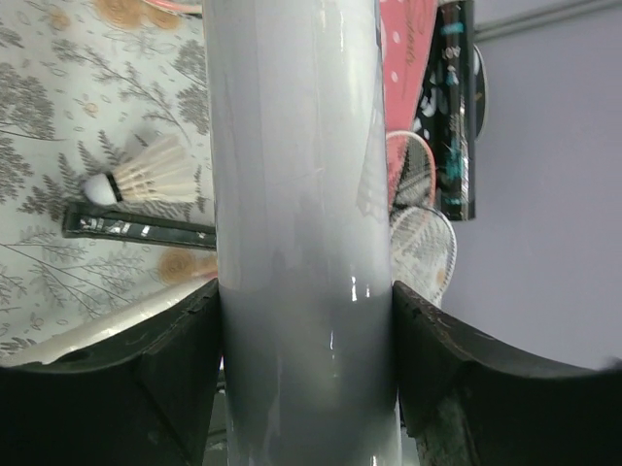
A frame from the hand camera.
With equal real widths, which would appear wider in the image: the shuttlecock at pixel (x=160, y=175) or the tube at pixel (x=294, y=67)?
the tube
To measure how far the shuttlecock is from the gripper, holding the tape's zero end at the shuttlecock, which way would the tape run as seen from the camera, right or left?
right
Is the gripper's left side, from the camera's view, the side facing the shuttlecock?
yes
